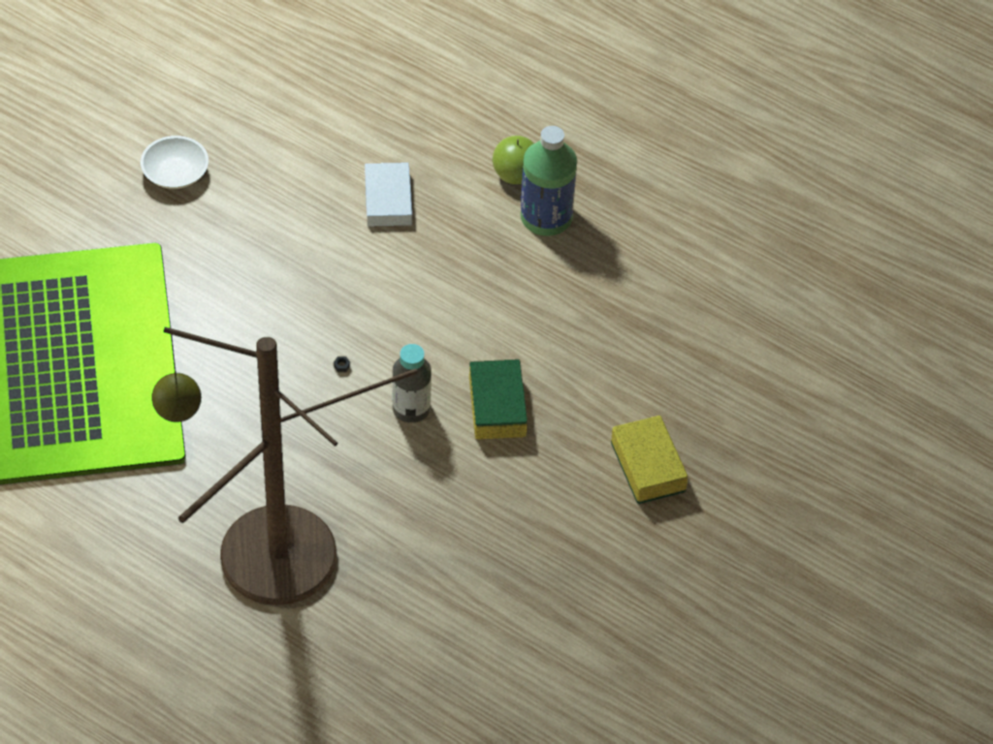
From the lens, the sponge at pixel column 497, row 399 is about 11 ft away.
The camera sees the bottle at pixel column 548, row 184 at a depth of 11 ft.
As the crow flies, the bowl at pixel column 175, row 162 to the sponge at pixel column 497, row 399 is 2 ft.
